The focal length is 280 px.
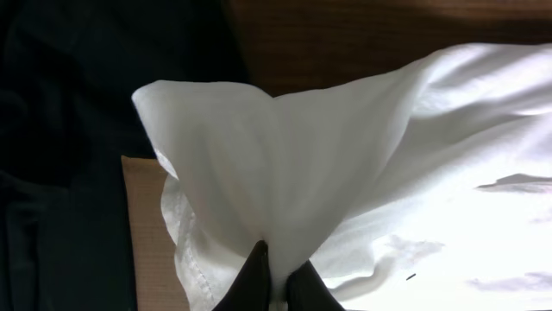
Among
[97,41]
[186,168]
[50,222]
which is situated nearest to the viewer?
[186,168]

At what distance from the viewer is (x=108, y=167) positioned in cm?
21.1

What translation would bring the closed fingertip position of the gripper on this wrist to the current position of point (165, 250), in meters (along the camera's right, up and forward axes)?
(-0.091, -0.044, 0.133)

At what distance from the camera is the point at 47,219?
0.21m

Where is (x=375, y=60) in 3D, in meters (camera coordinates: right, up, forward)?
(0.071, 0.070, 0.203)

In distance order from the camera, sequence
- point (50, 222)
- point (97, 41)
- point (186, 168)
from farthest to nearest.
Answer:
point (50, 222) > point (97, 41) > point (186, 168)

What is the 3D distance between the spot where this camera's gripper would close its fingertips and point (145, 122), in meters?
0.11

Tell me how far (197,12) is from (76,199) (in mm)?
165

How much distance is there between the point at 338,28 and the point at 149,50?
5.25 inches

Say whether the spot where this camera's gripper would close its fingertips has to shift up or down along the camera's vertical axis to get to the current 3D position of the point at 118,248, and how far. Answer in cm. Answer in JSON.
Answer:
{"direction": "down", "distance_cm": 4.0}

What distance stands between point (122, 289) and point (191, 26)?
0.21 meters

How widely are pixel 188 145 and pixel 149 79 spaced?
2.93 inches

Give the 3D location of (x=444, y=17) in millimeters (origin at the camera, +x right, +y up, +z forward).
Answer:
(120, 99, 199)

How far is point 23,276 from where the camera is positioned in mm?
209

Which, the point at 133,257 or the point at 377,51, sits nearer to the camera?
the point at 377,51

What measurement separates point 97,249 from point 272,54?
0.20 meters

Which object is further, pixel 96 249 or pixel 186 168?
pixel 96 249

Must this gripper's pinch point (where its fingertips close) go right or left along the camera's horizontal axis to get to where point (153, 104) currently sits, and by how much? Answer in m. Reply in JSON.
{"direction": "left", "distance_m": 0.068}

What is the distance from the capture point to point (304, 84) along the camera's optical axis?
20.6cm

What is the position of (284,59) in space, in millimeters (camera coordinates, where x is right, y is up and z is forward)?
(4, 70, 203)

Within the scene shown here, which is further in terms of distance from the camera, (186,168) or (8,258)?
(8,258)

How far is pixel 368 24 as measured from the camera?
7.85 inches

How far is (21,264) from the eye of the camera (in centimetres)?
20.6

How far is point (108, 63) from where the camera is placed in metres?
0.19

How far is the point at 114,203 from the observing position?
0.712ft

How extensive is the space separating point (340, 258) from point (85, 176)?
0.20 meters

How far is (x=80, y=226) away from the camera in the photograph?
0.21 meters
